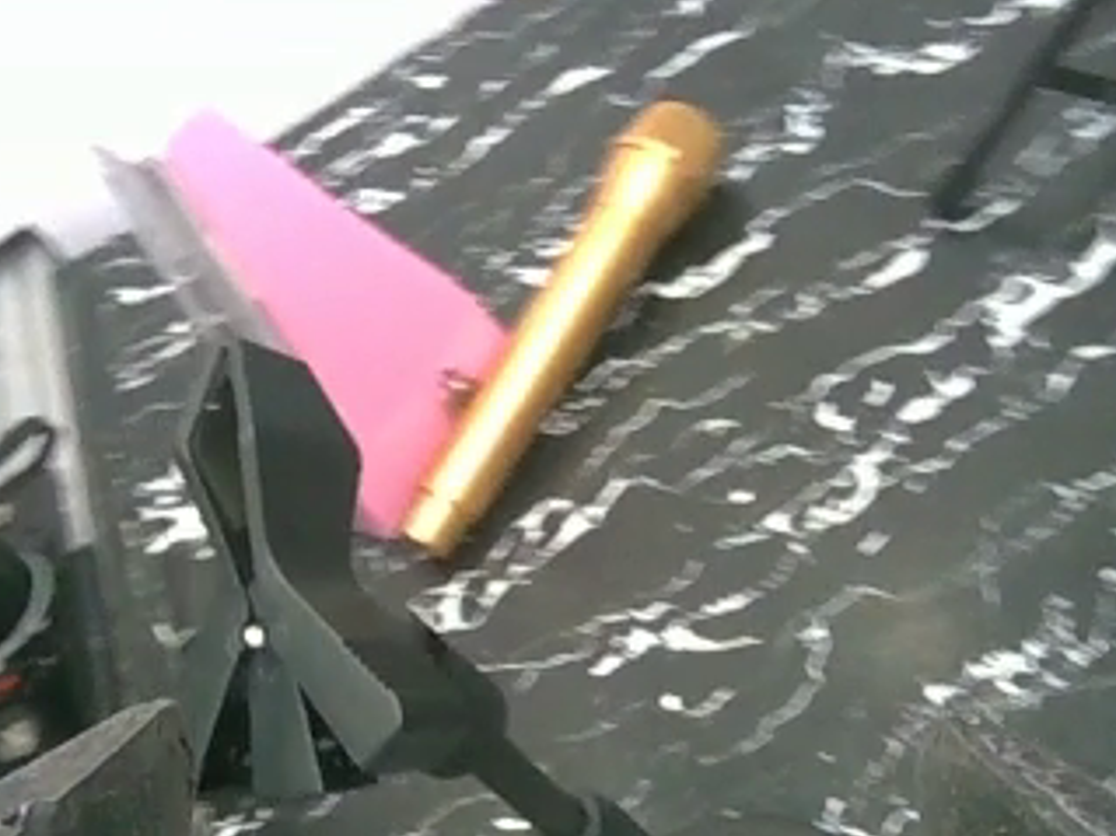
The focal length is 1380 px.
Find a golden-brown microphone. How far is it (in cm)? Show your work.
Location: (561, 334)
Edge pixels: (412, 541), (699, 110)
Apparent span = √((699 - 412)² + (541 - 110)²) = 518 px
True span ≈ 23.2 cm
Depth = focal length × true span / apparent span = 1380 × 23.2 / 518 = 61.8 cm
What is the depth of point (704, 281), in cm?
61.3
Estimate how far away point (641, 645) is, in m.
0.530
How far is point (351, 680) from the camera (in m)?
0.222
